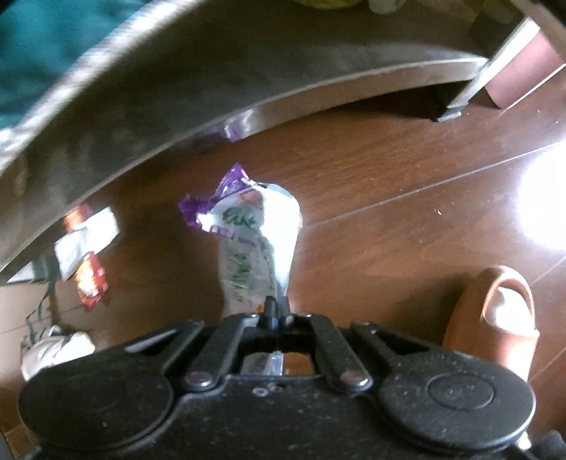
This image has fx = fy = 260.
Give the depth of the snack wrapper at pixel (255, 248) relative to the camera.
145 millimetres
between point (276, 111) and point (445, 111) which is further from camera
point (445, 111)
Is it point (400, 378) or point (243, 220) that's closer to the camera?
point (400, 378)
